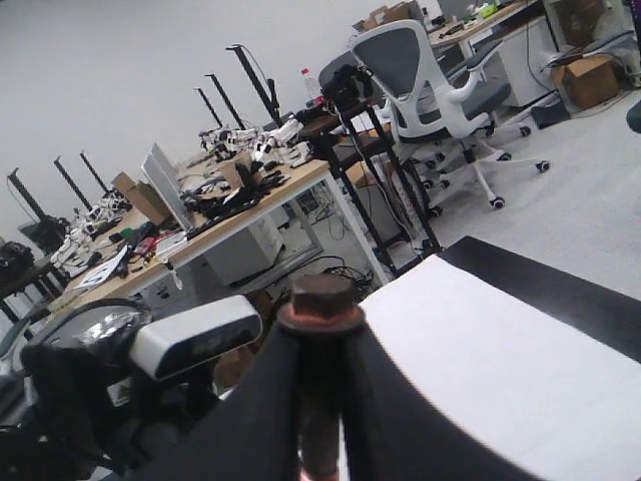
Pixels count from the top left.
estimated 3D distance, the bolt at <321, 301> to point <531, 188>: 2.65 m
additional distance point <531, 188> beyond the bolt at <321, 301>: 2.41 m
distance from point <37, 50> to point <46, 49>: 0.07 m
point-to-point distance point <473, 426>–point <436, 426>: 0.50 m
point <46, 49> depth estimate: 4.18 m
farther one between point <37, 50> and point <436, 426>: point <37, 50>
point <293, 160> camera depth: 2.11 m
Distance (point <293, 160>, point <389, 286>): 1.34 m
